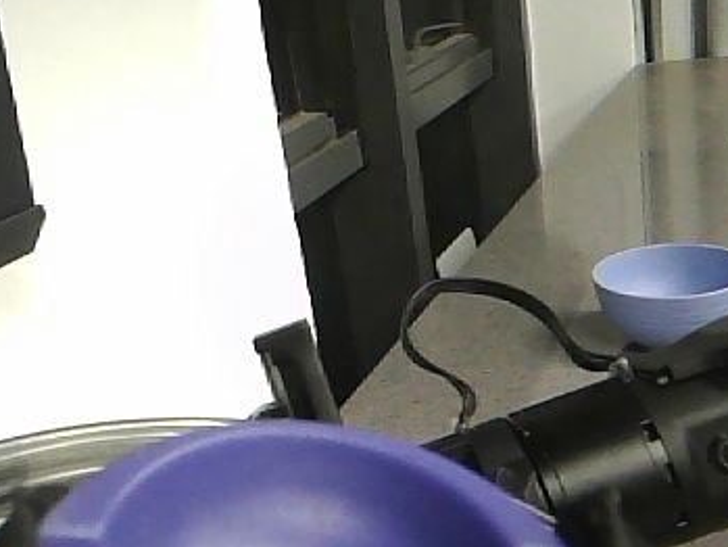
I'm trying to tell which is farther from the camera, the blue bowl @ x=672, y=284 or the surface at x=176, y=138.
blue bowl @ x=672, y=284
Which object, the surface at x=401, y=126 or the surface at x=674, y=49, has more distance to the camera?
surface at x=674, y=49
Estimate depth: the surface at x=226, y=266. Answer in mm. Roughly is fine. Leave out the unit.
799
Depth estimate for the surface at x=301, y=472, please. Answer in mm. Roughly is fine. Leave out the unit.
124
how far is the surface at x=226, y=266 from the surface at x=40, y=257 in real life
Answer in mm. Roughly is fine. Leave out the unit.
215
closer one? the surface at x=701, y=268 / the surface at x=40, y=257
surface at x=40, y=257
